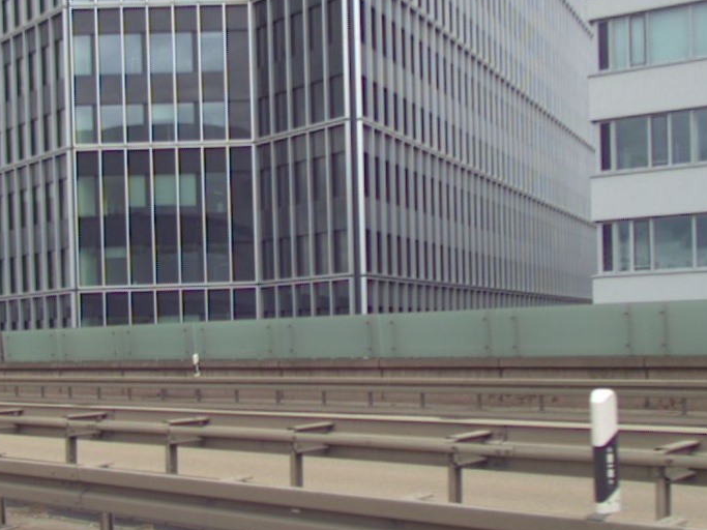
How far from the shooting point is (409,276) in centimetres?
6562

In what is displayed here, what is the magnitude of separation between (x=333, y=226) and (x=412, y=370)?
35723 mm

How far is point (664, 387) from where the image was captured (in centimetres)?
1939

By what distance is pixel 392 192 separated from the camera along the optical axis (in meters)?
63.0

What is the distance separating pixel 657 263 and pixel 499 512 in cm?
3323

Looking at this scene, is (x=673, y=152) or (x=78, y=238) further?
(x=78, y=238)

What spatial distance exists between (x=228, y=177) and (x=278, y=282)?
701 centimetres

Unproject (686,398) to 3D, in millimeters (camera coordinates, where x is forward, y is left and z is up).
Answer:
(19224, -5712, -2304)

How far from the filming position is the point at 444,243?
71.9 m

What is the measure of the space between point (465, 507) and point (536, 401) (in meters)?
14.0

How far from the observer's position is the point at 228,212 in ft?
206

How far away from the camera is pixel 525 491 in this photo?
9.69 metres

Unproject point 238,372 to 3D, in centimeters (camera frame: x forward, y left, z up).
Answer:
(2676, 302, -269)

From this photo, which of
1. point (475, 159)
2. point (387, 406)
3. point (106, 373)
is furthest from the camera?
point (475, 159)

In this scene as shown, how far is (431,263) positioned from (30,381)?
39.9 metres

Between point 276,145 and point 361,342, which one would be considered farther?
point 276,145

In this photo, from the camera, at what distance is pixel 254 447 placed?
27.7 ft

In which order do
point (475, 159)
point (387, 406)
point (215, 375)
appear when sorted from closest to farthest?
point (387, 406)
point (215, 375)
point (475, 159)

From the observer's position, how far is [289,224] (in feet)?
200

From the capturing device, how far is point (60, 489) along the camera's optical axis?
7.06m

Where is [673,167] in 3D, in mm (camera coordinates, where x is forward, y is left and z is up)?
(40252, -11238, 3341)

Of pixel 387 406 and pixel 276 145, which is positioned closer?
pixel 387 406

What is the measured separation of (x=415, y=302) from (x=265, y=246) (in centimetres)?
1007
